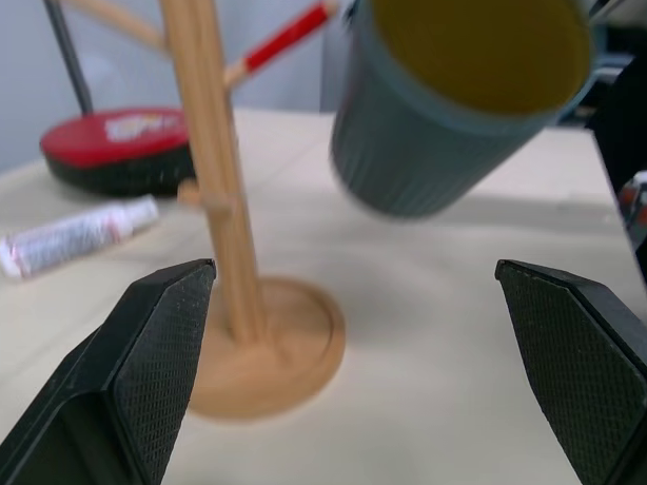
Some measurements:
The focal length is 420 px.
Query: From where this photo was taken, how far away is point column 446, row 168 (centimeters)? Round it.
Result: Approximately 16 cm.
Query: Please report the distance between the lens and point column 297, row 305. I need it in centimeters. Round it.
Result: I'd say 30 cm.
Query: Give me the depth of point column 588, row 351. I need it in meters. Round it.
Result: The depth is 0.07 m.
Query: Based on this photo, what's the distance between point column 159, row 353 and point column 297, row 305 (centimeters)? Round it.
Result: I'd say 23 cm.
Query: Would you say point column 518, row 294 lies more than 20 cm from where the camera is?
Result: No
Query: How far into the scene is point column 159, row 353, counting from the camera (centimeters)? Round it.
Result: 7 cm from the camera.
